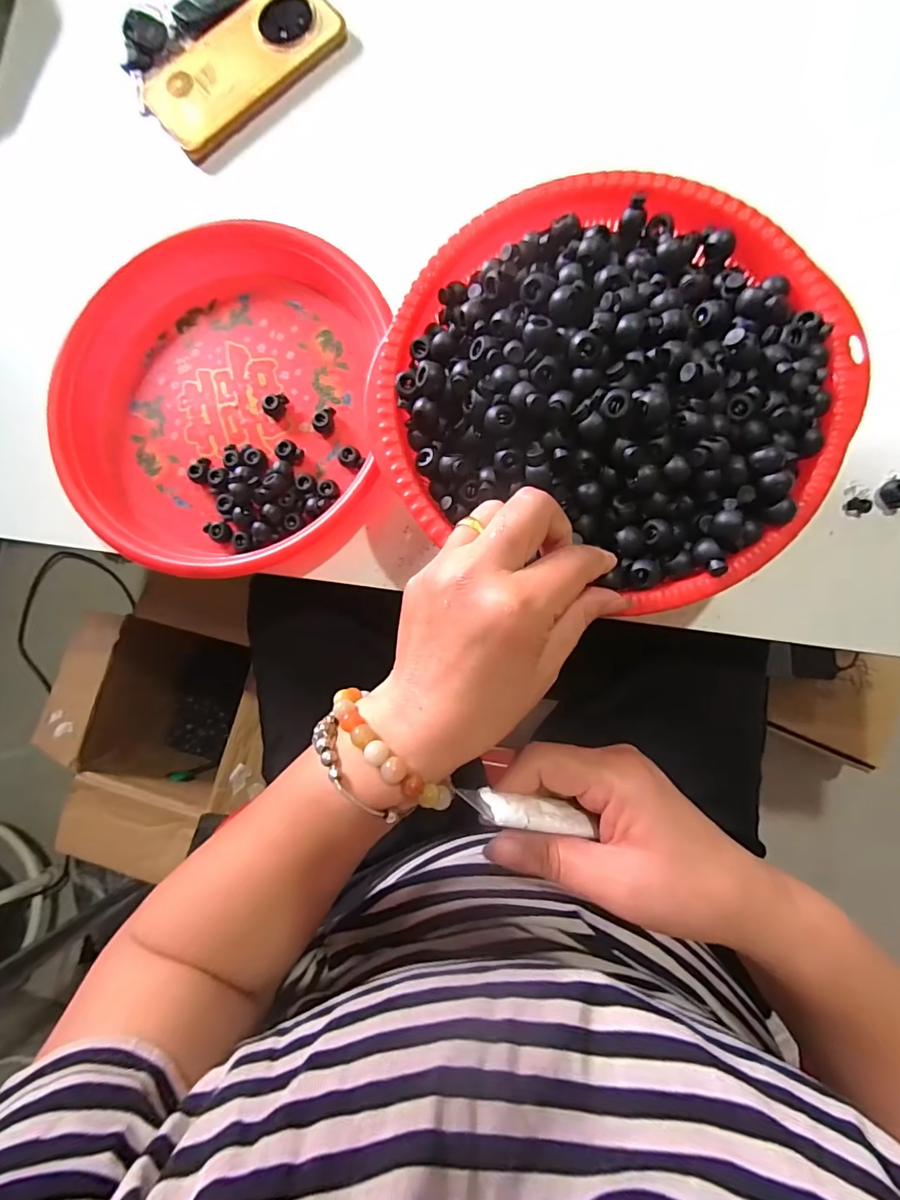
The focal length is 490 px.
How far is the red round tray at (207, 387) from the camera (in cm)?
35.2
